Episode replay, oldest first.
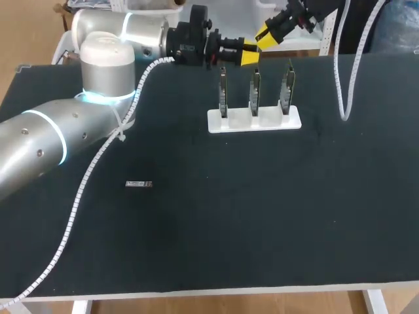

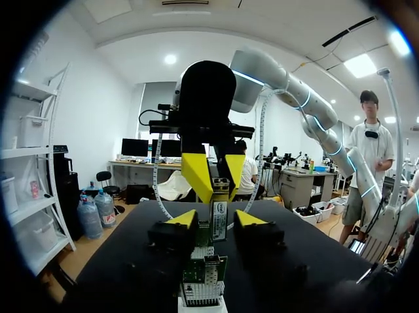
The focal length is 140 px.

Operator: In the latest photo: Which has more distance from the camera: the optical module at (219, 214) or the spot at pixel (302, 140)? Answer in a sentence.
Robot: For the spot at pixel (302, 140) versus the optical module at (219, 214), the deeper object is the spot at pixel (302, 140).
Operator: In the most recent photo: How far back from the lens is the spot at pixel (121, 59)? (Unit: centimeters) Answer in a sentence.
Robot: The range from the camera to the spot at pixel (121, 59) is 148 cm.
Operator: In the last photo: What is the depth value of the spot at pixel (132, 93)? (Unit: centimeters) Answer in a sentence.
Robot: From the lens, the spot at pixel (132, 93) is about 264 cm away.
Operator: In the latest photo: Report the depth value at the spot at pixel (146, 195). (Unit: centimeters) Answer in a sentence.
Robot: The distance from the camera to the spot at pixel (146, 195) comes out to 226 cm.
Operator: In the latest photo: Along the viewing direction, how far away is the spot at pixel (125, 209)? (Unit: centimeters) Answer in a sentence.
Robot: In camera coordinates, the spot at pixel (125, 209) has a depth of 181 cm.
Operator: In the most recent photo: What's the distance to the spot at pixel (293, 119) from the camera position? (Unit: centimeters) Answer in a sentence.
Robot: The spot at pixel (293, 119) appears at a camera distance of 311 cm.
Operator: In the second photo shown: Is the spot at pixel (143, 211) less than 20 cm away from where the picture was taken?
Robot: no
